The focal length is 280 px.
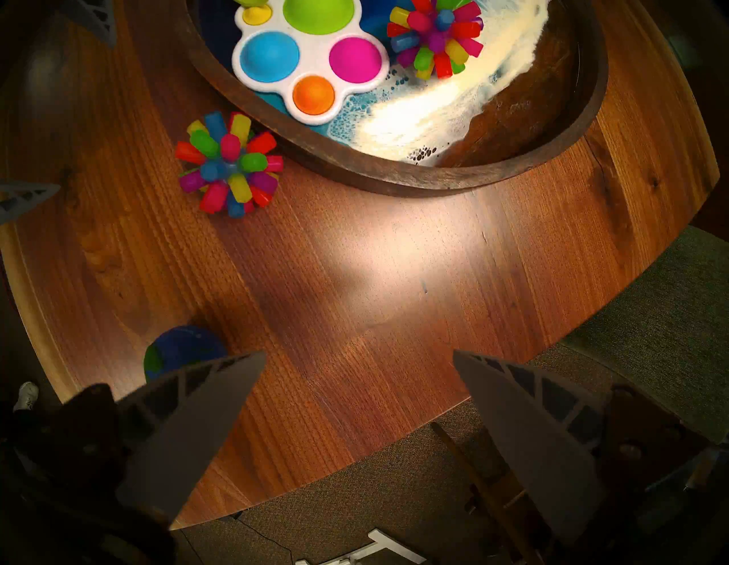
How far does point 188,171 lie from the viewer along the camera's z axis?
0.719 feet

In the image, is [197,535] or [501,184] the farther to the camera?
[197,535]

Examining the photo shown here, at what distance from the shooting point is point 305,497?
3.595ft

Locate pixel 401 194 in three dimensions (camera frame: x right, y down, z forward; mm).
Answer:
(36, -74, 235)

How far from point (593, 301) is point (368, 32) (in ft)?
1.186

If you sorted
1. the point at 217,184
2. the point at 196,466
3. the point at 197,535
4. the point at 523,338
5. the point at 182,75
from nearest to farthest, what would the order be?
the point at 196,466 → the point at 217,184 → the point at 182,75 → the point at 523,338 → the point at 197,535

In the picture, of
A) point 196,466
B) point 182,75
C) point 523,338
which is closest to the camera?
point 196,466

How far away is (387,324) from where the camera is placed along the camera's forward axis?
0.259 metres

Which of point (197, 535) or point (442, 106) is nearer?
point (442, 106)

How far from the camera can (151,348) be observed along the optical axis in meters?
0.187

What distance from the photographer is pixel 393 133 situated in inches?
8.84

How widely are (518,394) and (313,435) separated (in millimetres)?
245

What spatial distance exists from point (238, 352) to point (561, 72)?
0.429 m

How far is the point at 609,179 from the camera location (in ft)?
0.888

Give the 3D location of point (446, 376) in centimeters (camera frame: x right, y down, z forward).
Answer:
(8.8, 9.8, 27.4)

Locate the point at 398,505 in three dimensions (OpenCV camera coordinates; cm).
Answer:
(18.1, 105.6, 116.9)

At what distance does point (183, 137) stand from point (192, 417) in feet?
0.793

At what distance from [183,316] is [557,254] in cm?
37.3

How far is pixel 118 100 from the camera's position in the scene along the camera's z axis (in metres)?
0.200

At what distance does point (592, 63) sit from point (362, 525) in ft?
5.593

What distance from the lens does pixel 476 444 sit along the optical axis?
1200mm

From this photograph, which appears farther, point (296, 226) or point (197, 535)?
point (197, 535)

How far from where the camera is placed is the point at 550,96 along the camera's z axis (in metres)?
0.236
